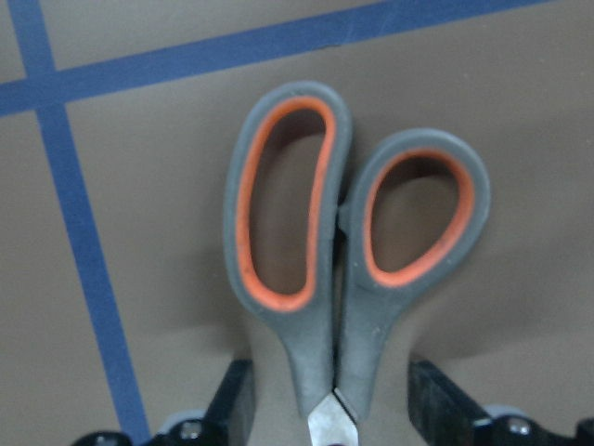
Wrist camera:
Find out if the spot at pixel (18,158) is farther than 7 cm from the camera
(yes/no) yes
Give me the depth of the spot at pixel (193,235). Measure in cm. 14.2 cm
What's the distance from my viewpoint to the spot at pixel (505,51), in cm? 13.2 cm
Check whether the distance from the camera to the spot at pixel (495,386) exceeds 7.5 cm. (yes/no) yes
